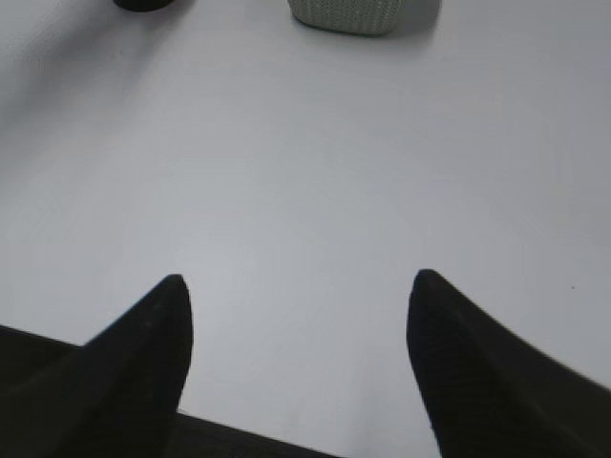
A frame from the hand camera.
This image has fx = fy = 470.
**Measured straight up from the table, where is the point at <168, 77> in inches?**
0.0 in

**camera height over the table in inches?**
13.4 in

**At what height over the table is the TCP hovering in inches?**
8.7 in

